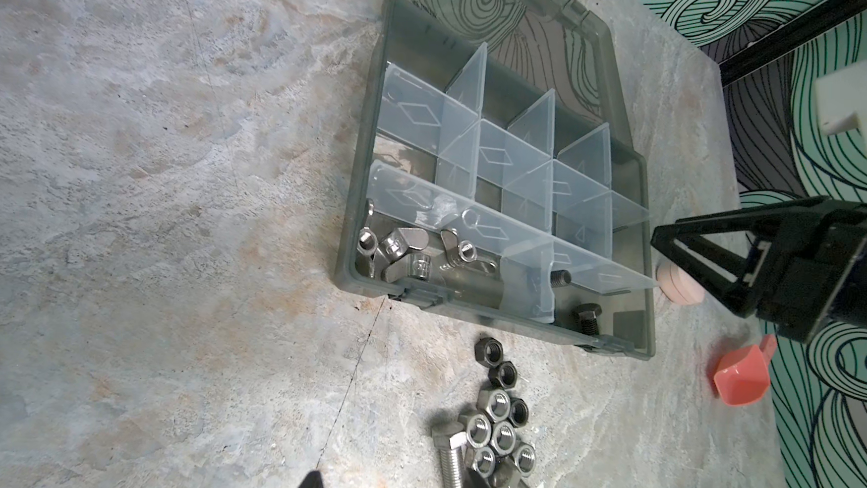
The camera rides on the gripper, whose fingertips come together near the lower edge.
Prompt: Robot, how far are your fingertips from the black nut at pixel (490, 354)? Roughly is fine. Write numbers in words.
Response: Twenty-one centimetres.

Prompt: How far must the end effector travel sideways and vertically to aim directly at the grey-green organizer case at pixel (417, 44)? Roughly is fine. Write numbers in words.
Response: Two centimetres to the right, thirteen centimetres up.

Prompt: Distance of the silver nut at pixel (477, 423) from the gripper fingertips? Roughly is fine. Write numbers in words.
Response: Nineteen centimetres.

Prompt: Would the hand remain short of the grey-green organizer case at pixel (417, 44) following a 10 centimetres forward move along its axis?
Response: Yes.

